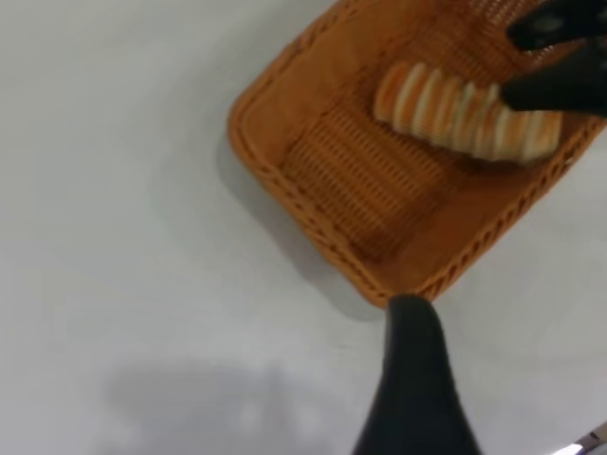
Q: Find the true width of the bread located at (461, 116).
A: 2.1 inches.
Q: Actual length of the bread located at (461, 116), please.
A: 5.8 inches.
